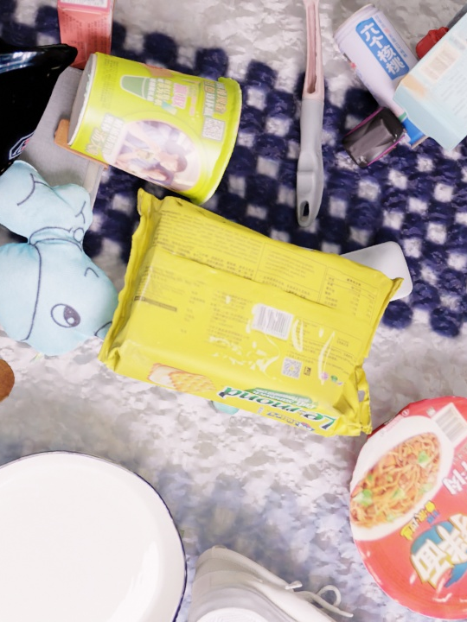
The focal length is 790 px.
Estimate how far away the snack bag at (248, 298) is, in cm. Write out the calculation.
Opposite edges: (123, 278), (368, 352)
Physical span ≈ 21.8 cm
Span in the image = sqrt((368 - 123)^2 + (352 - 278)^2) = 256 px
Distance from the camera = focal length * physical span / span in the image = 790 * 21.8 / 256 = 67.3 cm
